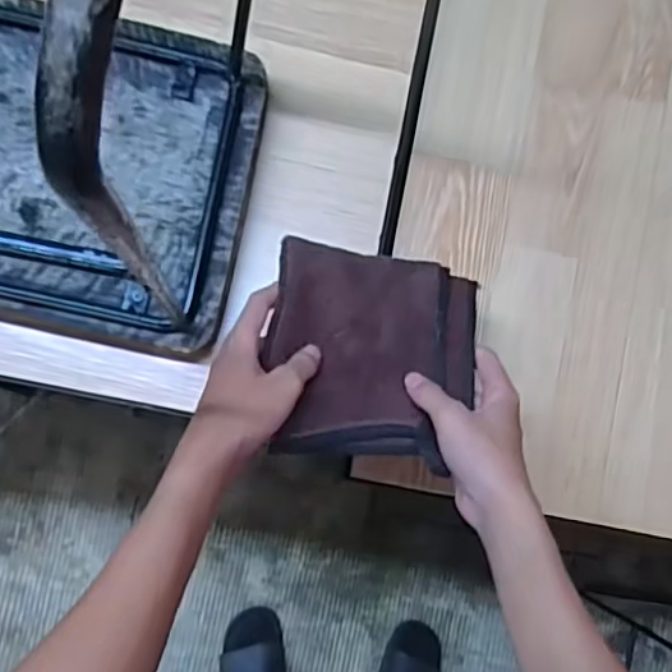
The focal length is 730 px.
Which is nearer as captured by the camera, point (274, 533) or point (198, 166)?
point (198, 166)

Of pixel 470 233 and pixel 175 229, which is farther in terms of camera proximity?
pixel 470 233

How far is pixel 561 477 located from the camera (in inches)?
24.70

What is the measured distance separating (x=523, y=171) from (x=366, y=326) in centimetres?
23.2

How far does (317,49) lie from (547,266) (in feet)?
0.86

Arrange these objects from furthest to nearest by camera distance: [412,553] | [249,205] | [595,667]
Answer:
1. [412,553]
2. [249,205]
3. [595,667]

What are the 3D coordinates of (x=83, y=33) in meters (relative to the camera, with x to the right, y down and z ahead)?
(-0.037, -0.044, 0.123)

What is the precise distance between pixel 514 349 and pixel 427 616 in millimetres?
825

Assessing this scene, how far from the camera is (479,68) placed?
700mm

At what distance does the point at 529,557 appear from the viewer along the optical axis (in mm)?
402

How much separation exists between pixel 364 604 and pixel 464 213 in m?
0.88

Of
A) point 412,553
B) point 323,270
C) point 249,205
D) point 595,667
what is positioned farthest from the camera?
point 412,553

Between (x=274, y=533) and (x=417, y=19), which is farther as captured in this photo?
(x=274, y=533)

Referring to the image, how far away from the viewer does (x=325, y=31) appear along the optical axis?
661 millimetres

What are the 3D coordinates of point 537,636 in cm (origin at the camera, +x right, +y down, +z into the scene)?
(11.1, 16.6, 37.6)

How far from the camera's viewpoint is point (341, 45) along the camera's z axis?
657 millimetres

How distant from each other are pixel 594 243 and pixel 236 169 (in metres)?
0.32

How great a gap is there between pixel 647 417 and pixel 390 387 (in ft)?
0.87

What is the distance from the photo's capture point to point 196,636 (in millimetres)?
1288

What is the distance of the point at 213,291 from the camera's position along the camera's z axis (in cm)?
59.3

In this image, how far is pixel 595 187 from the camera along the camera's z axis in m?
0.68

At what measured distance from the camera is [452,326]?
54.9cm

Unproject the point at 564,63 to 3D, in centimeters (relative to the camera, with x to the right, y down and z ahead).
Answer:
(21.1, -24.3, 70.4)
